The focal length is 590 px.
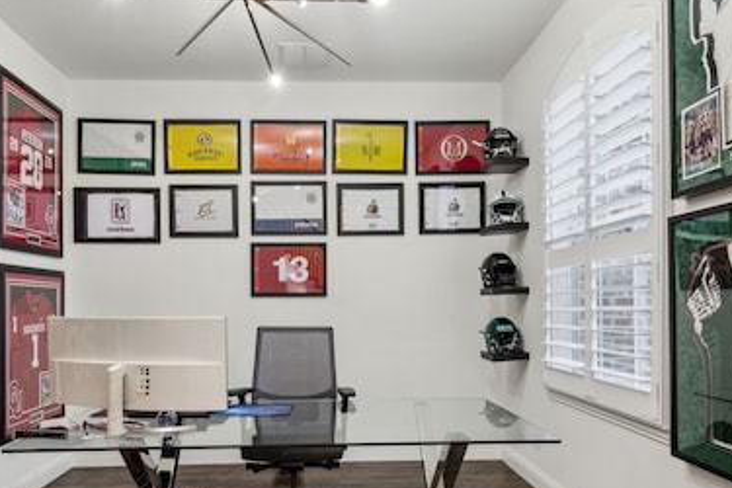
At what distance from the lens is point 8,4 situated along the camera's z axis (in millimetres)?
3418

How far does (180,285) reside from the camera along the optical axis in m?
4.44

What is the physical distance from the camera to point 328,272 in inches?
179

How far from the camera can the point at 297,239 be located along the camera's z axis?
455 centimetres

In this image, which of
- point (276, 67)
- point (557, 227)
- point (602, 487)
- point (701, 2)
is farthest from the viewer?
point (276, 67)

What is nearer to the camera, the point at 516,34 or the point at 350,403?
the point at 350,403

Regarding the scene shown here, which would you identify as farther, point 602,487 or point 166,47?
point 166,47

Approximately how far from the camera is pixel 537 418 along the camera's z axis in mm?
3776

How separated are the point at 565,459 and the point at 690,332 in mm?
1400

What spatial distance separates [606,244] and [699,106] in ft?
2.84

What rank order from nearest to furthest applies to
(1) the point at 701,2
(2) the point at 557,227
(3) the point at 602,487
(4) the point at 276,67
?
(1) the point at 701,2 → (3) the point at 602,487 → (2) the point at 557,227 → (4) the point at 276,67

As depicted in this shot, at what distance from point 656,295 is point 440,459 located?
116cm

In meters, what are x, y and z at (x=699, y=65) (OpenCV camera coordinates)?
(1.23, -0.65, 2.35)

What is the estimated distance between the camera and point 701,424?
219 centimetres

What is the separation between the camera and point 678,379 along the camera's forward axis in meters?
2.35

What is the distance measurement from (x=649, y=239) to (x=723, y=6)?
91 centimetres

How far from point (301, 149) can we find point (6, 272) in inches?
87.0

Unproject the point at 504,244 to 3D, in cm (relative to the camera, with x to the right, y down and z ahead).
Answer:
(105, 3, 457)

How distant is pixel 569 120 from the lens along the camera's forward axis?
348 cm

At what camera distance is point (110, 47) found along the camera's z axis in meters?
3.99

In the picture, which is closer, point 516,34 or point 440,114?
point 516,34

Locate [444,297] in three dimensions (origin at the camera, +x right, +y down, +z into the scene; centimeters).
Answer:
(60, 43, 461)

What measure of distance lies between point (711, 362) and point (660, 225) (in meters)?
0.65
